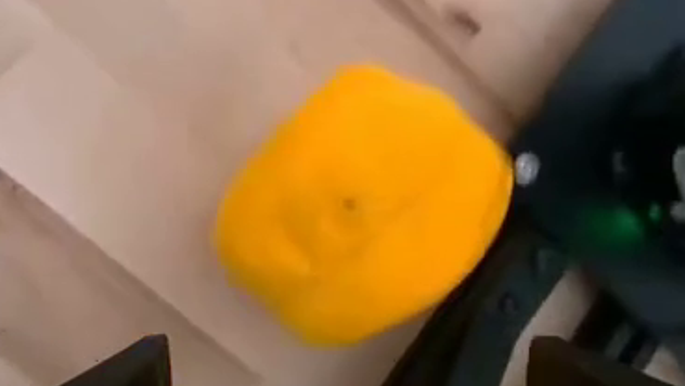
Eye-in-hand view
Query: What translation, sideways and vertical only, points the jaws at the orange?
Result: Right 0.2 inches, up 0.6 inches.
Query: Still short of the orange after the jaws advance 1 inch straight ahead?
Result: Yes.
